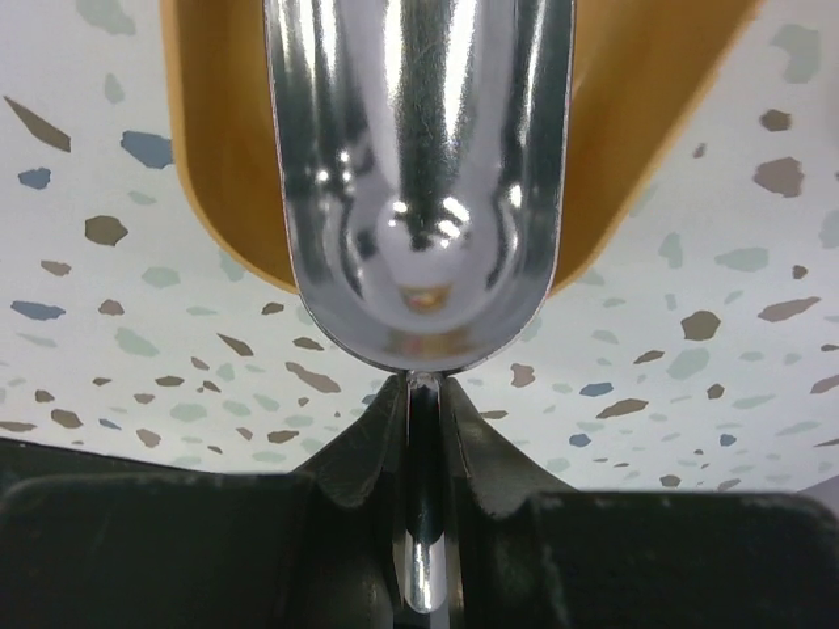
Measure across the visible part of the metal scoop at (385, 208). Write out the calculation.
Real size ≈ 6.0 cm
Edge pixels: (285, 208), (559, 208)
Size in pixels = 559 - 285 = 274 px
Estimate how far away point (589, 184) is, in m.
0.14
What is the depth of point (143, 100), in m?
0.14
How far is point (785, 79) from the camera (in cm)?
14.2
